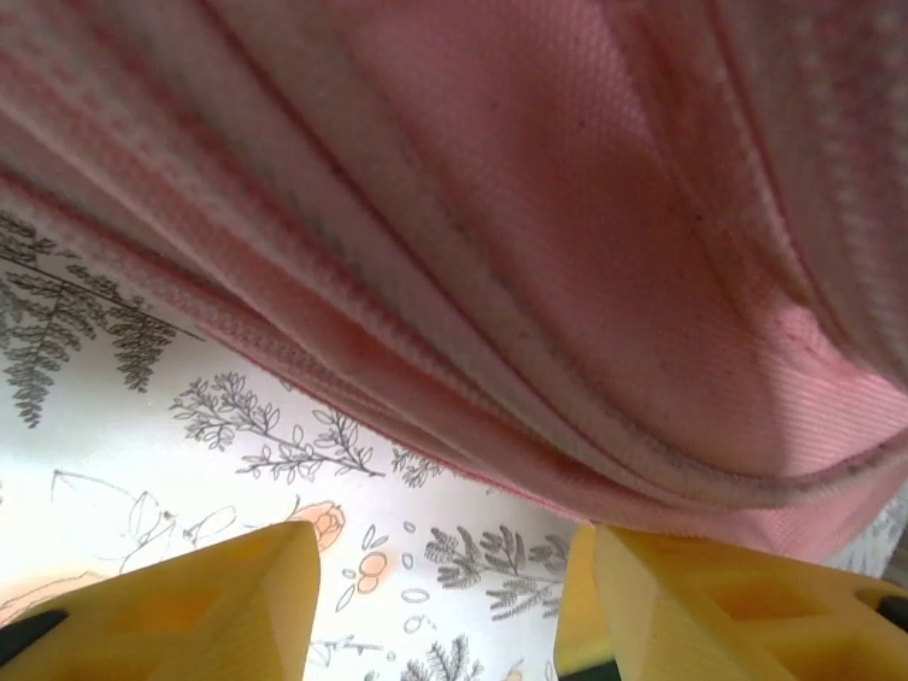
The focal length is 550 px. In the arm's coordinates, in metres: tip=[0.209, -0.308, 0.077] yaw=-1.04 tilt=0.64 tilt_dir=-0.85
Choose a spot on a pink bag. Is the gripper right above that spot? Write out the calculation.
Pink bag: pixel (695, 280)
Spot straight below the gripper: (325, 413)
Offset right in the image ≈ 0.023 m
Offset up in the image ≈ 0.046 m
Image right, in the arm's axes = (cos(yaw), sin(yaw)) = (cos(-1.04), sin(-1.04)) = (0.506, -0.862)
Image up, in the arm's axes = (-sin(yaw), cos(yaw)) = (0.862, 0.506)
Move = offset right × image right + offset up × image up = 0.023 × (0.506, -0.862) + 0.046 × (0.862, 0.506) = (0.051, 0.003) m
Goal = tip + move = (0.209, -0.308) + (0.051, 0.003) = (0.260, -0.305) m
Length of the move = √(0.051² + 0.003²) = 0.051 m
Lined up (within 0.02 m)? 0.051 ≥ 0.02, so no
